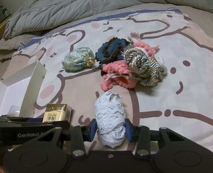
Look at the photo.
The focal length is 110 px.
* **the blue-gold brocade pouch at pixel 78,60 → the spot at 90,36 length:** 5.8 inches.
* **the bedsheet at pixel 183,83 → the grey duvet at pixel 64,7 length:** 27.5 inches.
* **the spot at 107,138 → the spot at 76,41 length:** 13.5 inches.
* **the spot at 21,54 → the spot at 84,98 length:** 21.1 inches.
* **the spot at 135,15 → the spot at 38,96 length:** 17.1 inches.
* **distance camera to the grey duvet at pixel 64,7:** 19.8 inches.
